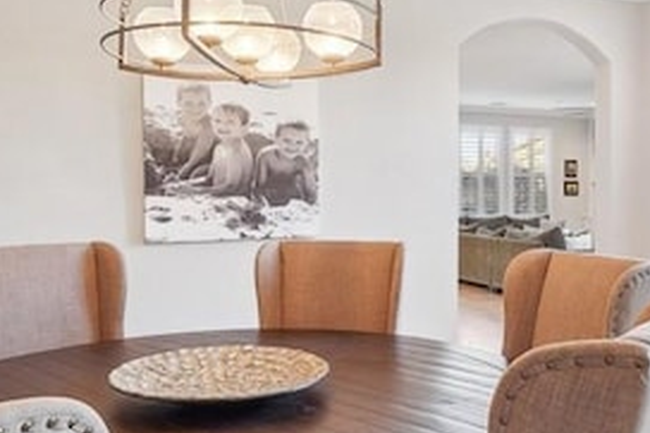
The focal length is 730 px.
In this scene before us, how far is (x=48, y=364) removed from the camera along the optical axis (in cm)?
210

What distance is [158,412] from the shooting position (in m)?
1.69

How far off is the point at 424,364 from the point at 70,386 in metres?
0.90

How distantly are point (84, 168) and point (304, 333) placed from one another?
1.53 m

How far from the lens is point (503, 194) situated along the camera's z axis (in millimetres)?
11888

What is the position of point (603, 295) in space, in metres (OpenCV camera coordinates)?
(0.82, 0.23, 2.05)

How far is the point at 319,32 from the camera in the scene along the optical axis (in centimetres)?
194

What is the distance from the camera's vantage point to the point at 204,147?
363cm

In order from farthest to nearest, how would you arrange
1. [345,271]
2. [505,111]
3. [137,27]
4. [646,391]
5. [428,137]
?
[505,111] → [428,137] → [345,271] → [137,27] → [646,391]

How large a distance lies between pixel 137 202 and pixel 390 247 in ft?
4.80

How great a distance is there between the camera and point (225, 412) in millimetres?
1674

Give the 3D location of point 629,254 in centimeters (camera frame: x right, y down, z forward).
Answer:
(202, 25, 460)

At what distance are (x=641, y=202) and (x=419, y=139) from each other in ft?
5.61

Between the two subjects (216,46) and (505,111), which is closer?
(216,46)

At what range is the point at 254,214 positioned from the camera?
3709 millimetres

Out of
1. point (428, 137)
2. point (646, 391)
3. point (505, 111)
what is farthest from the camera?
point (505, 111)

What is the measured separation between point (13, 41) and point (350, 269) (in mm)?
1854

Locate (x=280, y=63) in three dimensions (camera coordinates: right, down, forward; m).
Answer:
(-0.12, -0.44, 2.09)

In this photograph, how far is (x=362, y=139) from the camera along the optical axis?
3.95m

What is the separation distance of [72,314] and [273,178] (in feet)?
4.64

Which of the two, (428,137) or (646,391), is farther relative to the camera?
(428,137)

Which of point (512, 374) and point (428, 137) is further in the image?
point (428, 137)

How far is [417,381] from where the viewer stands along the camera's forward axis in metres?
1.84
